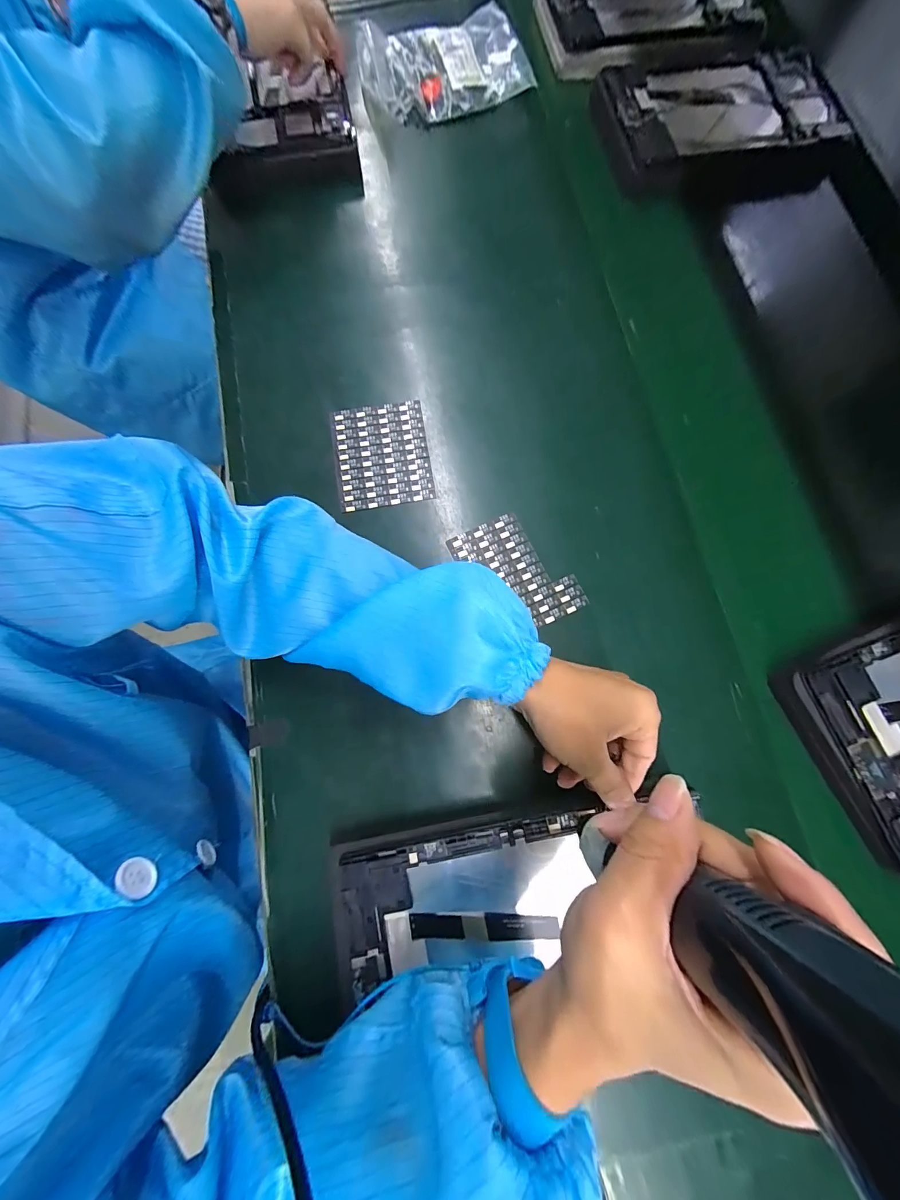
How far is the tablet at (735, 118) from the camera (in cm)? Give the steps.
Endpoints: (602, 142), (844, 116)
True span ≈ 27.8 cm
Span in the image = √((844 - 602)² + (142 - 116)²) = 243 px
Focal length ≈ 390 px
Distance = focal length × true span / span in the image = 390 × 27.8 / 243 = 44.6 cm
